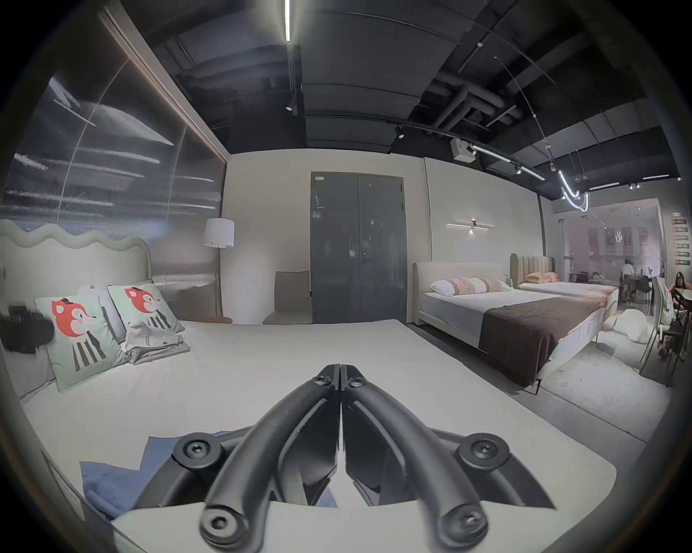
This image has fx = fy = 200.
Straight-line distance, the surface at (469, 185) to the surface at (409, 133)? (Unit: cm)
145.1 centimetres.
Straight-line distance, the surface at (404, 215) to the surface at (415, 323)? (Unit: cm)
168.8 centimetres.
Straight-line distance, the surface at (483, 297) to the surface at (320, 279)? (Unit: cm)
221.2 centimetres.
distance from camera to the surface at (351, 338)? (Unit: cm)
106.5 centimetres.
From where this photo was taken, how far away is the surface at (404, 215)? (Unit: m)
3.020 metres.
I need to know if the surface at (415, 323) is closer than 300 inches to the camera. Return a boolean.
True
